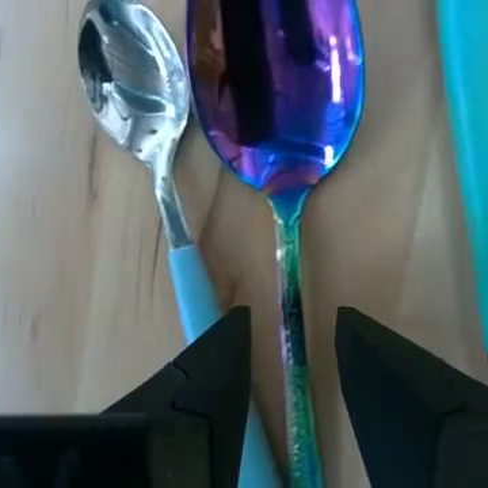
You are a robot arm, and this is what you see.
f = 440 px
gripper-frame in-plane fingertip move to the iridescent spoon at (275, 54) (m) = 0.005 left, 0.063 up
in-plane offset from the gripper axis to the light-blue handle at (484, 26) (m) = 0.040 right, 0.069 up
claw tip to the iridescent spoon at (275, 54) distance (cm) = 6.6
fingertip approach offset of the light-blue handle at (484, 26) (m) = 0.010
